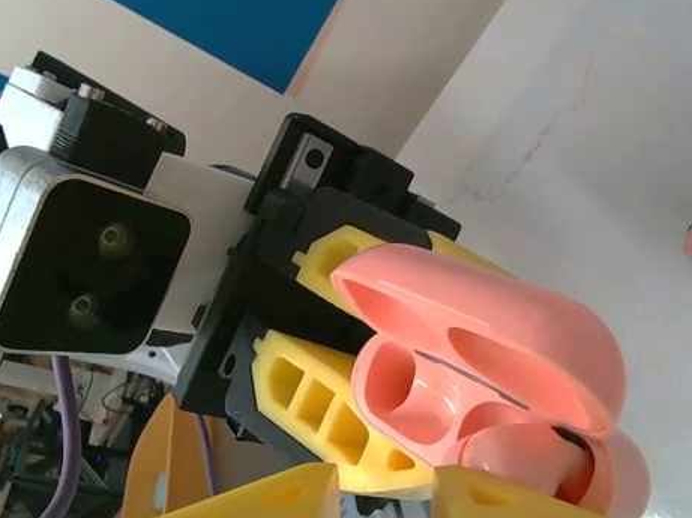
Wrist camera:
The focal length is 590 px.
Seen from the wrist camera, the salmon-pink charging case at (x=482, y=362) is offset from the fingertips by 1.6 cm to the right.
The salmon-pink charging case has a depth from the camera of 10.0 cm.
